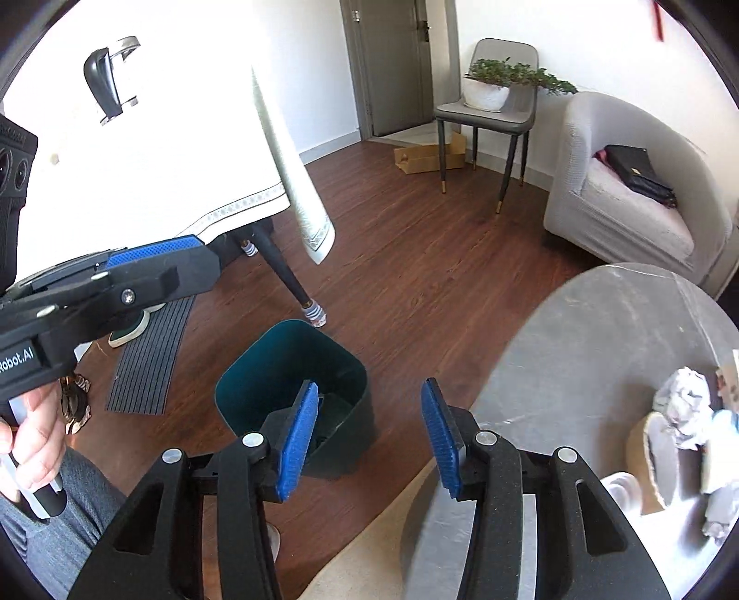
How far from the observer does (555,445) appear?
115 mm

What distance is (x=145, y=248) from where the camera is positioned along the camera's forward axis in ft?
0.35

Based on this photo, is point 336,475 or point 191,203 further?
point 336,475

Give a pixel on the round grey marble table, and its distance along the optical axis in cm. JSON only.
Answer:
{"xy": [600, 350], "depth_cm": 14.3}

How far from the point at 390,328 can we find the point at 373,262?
0.970 ft

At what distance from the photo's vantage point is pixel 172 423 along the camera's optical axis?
671mm

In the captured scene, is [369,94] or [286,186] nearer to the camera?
[286,186]

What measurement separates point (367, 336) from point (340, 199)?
0.85m

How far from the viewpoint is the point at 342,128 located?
5.938 ft

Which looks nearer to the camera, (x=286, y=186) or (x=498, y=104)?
(x=286, y=186)

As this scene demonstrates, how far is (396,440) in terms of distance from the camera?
23.91 inches

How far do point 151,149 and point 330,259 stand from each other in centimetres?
79.5

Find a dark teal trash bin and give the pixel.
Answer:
(292, 389)

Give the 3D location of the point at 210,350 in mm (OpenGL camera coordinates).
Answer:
(-528, -132, -836)

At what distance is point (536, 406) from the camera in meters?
0.13

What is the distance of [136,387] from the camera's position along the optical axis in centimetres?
76.4

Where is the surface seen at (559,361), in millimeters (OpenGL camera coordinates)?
(118, -31, -145)

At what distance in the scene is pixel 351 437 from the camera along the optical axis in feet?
1.47

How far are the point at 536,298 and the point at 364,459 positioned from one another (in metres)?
0.71
